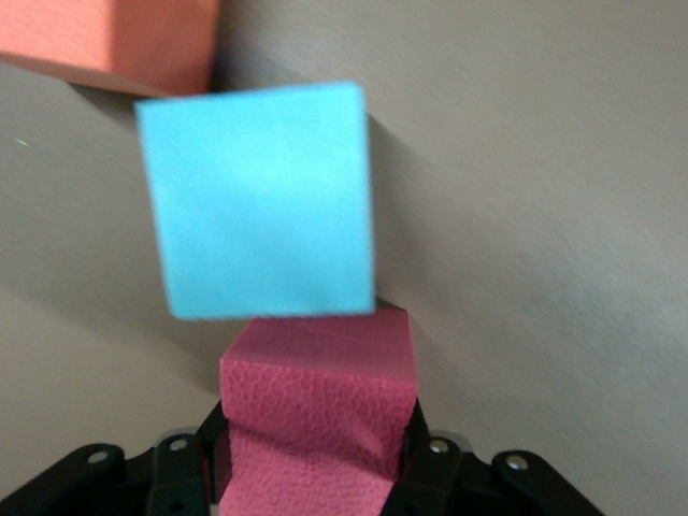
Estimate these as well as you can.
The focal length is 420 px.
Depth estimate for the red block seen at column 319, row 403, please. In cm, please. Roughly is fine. Close to 12 cm.
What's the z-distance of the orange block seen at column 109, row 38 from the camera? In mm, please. I'd estimate 102 mm.
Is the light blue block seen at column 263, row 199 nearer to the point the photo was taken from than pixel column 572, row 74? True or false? True
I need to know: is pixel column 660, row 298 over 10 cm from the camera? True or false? True
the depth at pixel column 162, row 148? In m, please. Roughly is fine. Pixel column 162, row 148 sits about 0.11 m away.
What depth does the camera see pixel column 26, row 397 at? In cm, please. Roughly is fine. Maybe 20 cm.
